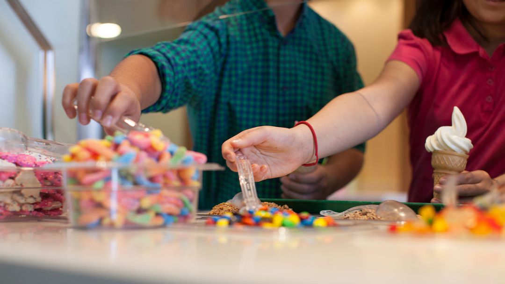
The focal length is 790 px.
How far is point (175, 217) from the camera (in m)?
0.92
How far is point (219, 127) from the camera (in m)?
1.65
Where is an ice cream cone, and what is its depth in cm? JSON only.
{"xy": [447, 164], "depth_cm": 122.9}
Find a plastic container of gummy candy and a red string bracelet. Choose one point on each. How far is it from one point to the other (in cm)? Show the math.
Plastic container of gummy candy: at (132, 181), depth ≈ 88.4 cm
Red string bracelet: at (315, 142), depth ≈ 124.8 cm
Difference across the image ≈ 23.8 cm
Depth difference = 124.8 - 88.4 = 36.4 cm
Distance = sqrt(difference across the image^2 + depth difference^2) = sqrt(23.8^2 + 36.4^2) = 43.5 cm
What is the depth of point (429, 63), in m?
1.44
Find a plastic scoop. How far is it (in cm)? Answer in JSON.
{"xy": [128, 125], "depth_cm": 107.5}
